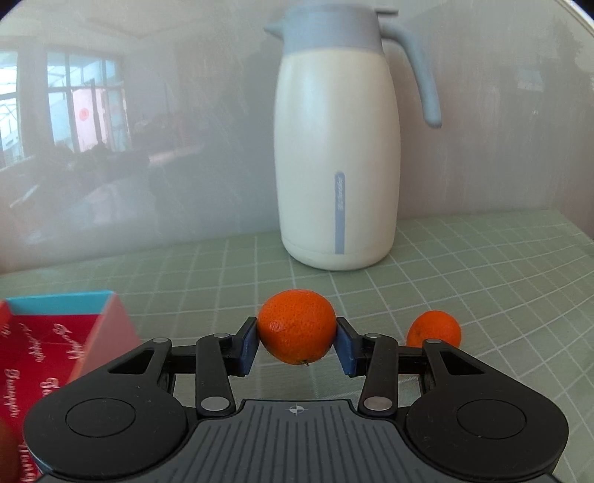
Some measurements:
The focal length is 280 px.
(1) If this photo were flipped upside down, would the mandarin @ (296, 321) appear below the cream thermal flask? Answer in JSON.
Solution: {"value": "no"}
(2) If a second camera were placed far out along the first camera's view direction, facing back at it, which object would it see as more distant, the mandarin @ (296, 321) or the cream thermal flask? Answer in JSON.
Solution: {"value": "the mandarin"}
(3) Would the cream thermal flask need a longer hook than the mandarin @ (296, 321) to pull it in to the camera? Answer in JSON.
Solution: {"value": "yes"}
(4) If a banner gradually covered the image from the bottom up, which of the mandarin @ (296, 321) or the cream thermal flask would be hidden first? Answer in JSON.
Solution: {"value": "the mandarin"}
